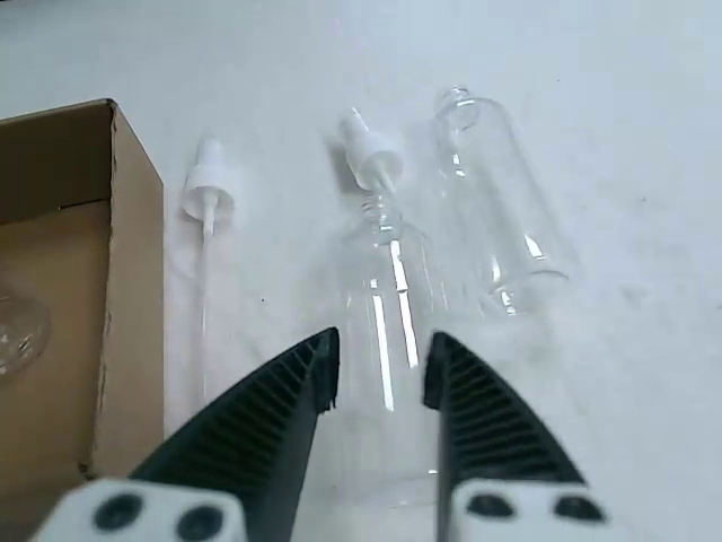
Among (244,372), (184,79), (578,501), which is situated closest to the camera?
(578,501)

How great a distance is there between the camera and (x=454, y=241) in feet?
0.746

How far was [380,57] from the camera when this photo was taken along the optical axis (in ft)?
0.989

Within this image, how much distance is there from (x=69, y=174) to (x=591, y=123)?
0.840 ft

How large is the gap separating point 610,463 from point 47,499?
18.2 centimetres

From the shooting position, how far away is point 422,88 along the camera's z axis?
0.932 ft

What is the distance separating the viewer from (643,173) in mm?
244

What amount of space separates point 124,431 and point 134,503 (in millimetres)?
94

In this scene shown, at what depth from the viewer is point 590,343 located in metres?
0.200

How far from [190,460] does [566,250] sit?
183 millimetres

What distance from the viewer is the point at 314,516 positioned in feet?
0.585

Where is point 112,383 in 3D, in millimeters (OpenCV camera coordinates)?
(-80, 35, 158)

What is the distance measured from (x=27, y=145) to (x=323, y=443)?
178mm

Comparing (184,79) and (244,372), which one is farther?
(184,79)

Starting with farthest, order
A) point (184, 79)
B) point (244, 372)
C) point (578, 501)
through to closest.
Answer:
point (184, 79) > point (244, 372) > point (578, 501)

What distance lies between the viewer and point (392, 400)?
196mm

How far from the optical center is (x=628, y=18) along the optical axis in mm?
308

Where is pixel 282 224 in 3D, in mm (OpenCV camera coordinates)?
(-41, -22, 238)

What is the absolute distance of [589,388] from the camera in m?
0.191

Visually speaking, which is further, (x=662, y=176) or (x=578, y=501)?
(x=662, y=176)

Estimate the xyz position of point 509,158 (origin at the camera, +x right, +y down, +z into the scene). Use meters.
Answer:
(0.068, -0.056, 0.252)

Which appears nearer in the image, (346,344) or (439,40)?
(346,344)

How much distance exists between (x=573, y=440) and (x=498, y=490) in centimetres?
12.0
